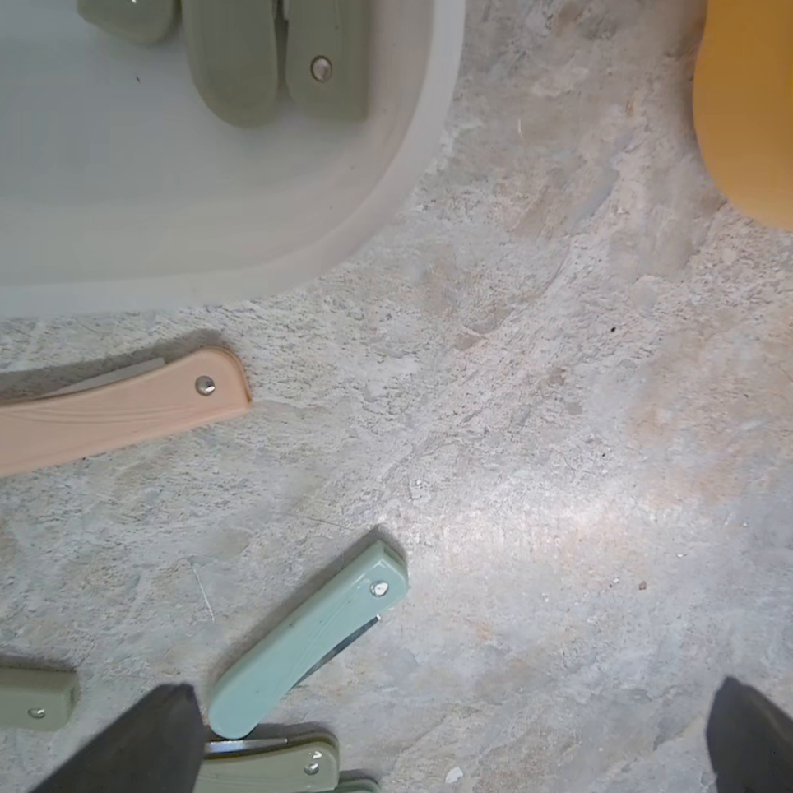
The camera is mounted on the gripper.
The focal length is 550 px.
Horizontally, the teal knife seen at 344,609 is offset from the gripper to the left.
